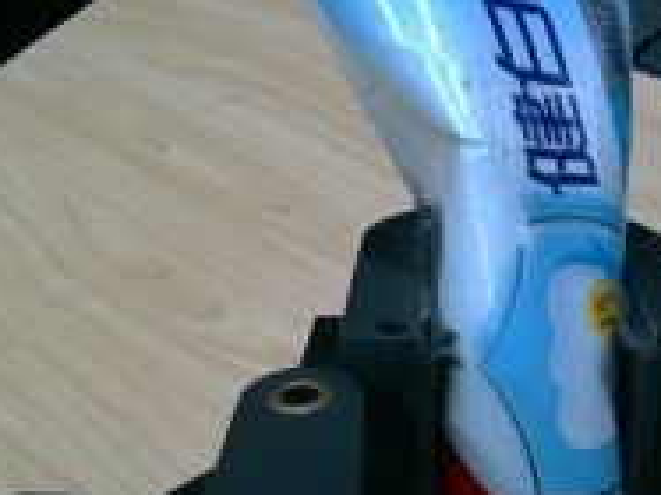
Which is farther away in this picture, point x=143, y=206 or point x=602, y=97? Answer: point x=143, y=206
Tell me the distance from the camera to point x=86, y=468. I need it in inches. Answer: 13.4
Point x=132, y=100 — depth? I need it in inches. Answer: 19.5
Report the depth value at point x=8, y=447. I need it in inches. Answer: 14.1
How far from point x=404, y=274 is point x=602, y=97? I need it in inches. Answer: 1.2
How far does the camera sit from point x=404, y=274? I need it in inches. Answer: 3.5
Find the depth of point x=1, y=281. I need it in inches. Answer: 16.8
